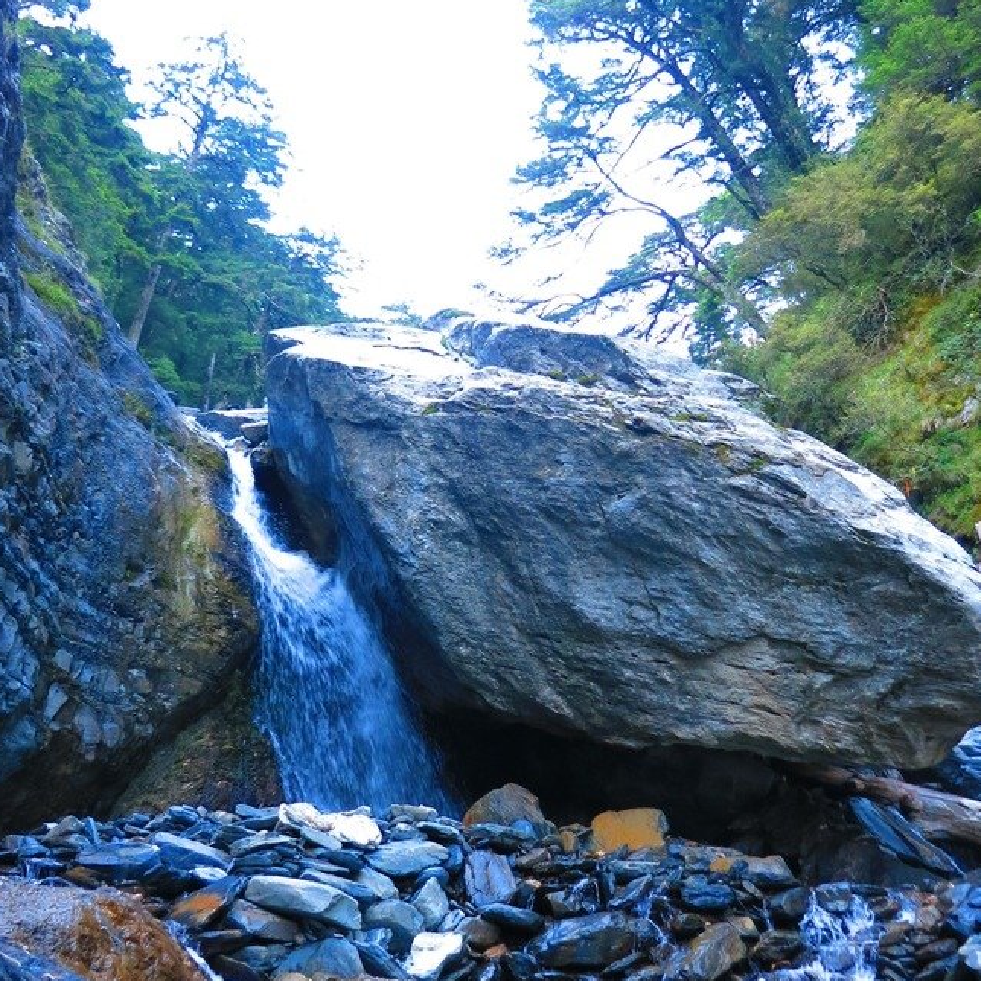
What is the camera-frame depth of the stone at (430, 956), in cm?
516.8
